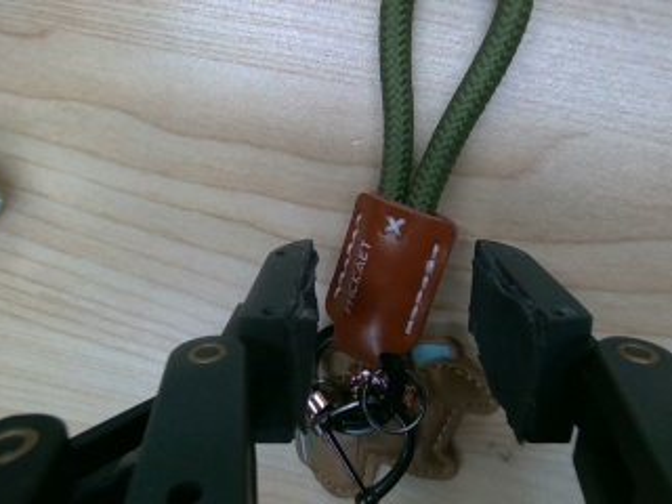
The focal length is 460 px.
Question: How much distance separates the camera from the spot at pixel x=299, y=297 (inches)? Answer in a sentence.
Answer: The estimated depth of the spot at pixel x=299, y=297 from the camera is 3.0 in.

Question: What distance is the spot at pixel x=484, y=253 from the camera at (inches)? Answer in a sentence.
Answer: From where the picture was taken, the spot at pixel x=484, y=253 is about 3.8 in away.

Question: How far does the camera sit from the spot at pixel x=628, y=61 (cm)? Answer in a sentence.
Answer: The estimated depth of the spot at pixel x=628, y=61 from the camera is 9.6 cm.

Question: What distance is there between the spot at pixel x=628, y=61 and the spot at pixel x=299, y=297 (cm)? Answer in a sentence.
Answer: distance from the spot at pixel x=628, y=61 to the spot at pixel x=299, y=297 is roughly 8.7 cm

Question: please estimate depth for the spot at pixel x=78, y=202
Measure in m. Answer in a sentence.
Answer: The camera sees the spot at pixel x=78, y=202 at a depth of 0.131 m.

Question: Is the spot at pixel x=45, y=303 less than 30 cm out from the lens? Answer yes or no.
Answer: Yes.

